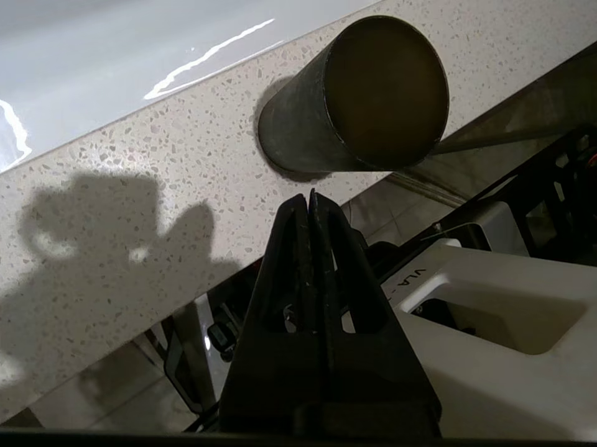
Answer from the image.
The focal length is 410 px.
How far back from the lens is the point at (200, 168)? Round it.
11 in.
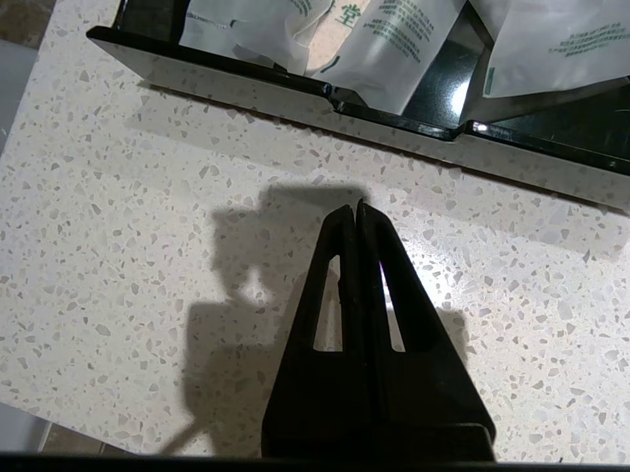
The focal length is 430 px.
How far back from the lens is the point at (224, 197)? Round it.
7 in.
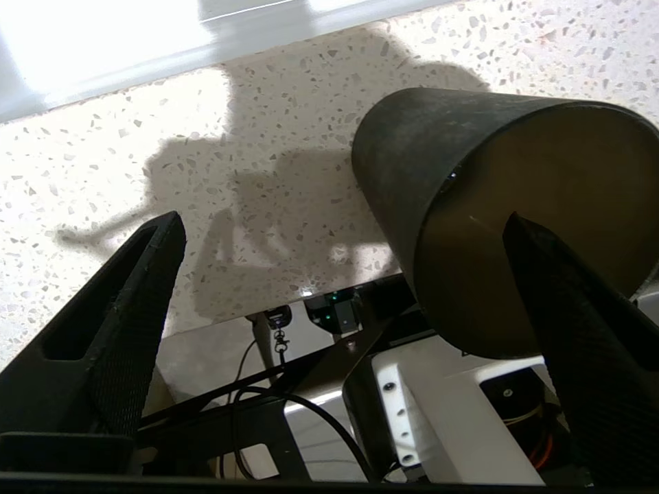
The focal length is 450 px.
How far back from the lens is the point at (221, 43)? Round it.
8 in.
